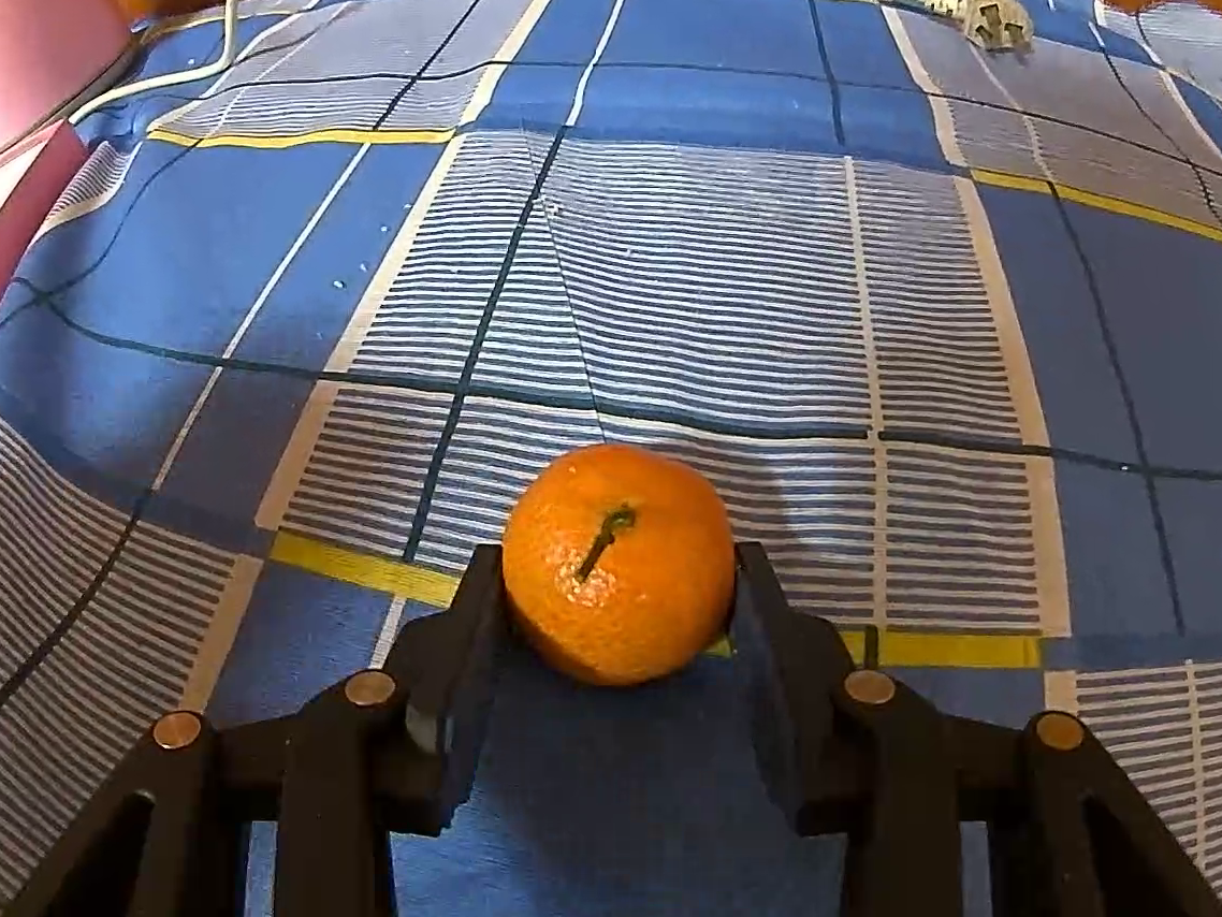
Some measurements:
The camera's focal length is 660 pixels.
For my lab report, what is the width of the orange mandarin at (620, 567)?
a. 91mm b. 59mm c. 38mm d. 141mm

c.

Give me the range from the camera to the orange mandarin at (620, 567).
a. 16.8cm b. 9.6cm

b.

